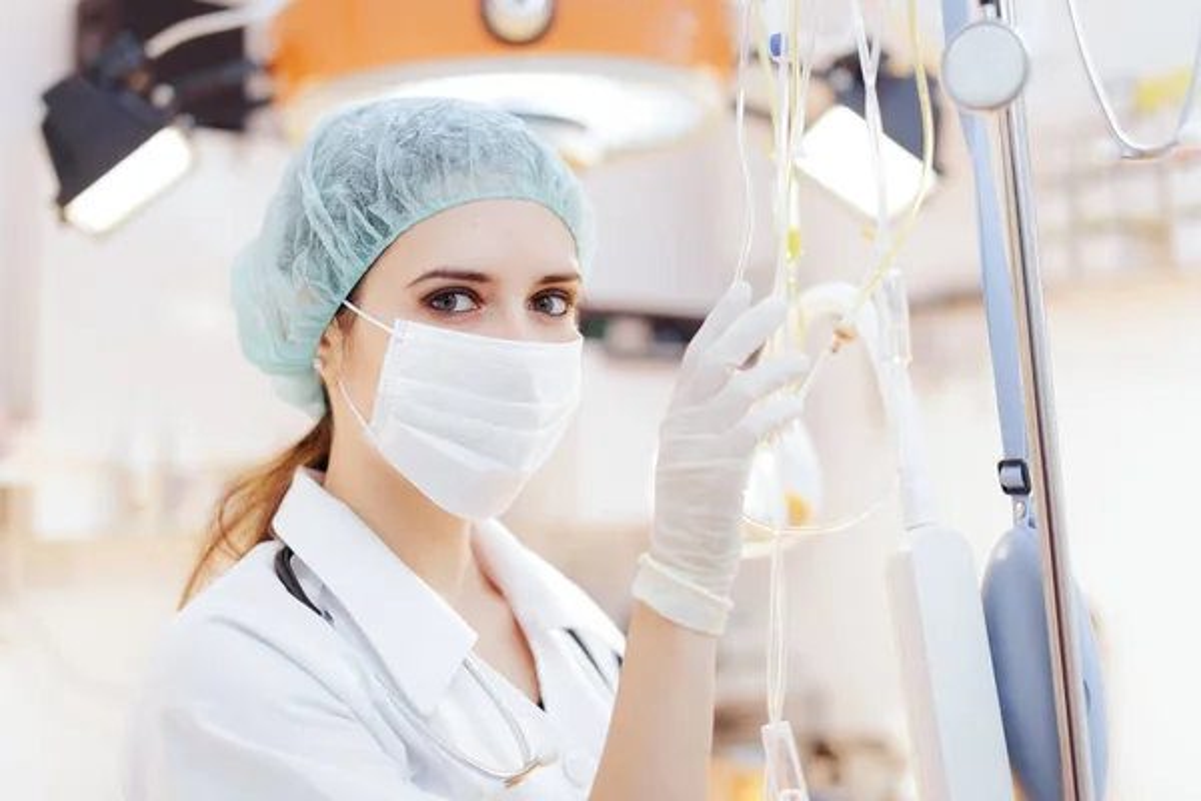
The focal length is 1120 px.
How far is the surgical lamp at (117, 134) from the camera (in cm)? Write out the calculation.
Opposite edges: (67, 75), (138, 210)
Real span ~ 19.4 cm
Apparent span = sqrt((138 - 67)**2 + (210 - 75)**2) = 153 px
Depth = focal length * real span / apparent span = 1120 * 19.4 / 153 = 142.0 cm
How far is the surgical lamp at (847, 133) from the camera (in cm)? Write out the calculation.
Opposite edges: (910, 75), (858, 212)
Real span ~ 15.3 cm
Apparent span = sqrt((910 - 858)**2 + (212 - 75)**2) = 147 px
Depth = focal length * real span / apparent span = 1120 * 15.3 / 147 = 116.6 cm
